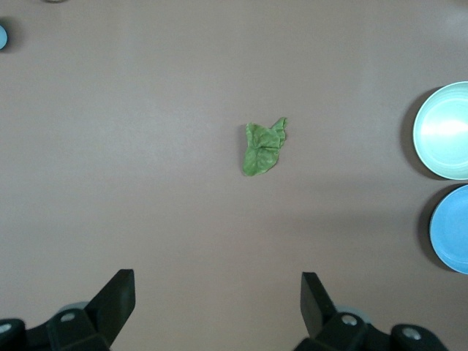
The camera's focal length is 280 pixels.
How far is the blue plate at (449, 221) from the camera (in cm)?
59.2
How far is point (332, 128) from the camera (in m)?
0.604
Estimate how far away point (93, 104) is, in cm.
62.0
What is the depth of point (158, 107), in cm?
61.5
